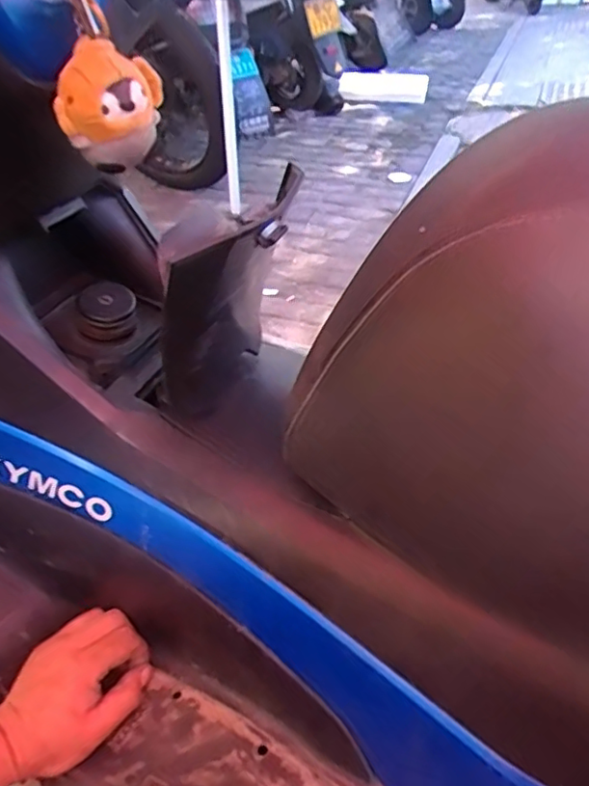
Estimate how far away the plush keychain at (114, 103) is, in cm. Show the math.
Edge pixels: (103, 37), (104, 169)
Real size ≈ 9.4 cm
Size in pixels = sqrt((104 - 103)^2 + (169 - 37)^2) = 132 px
Focal length ≈ 590 px
Distance = focal length * real size / size in pixels = 590 * 9.4 / 132 = 42.0 cm
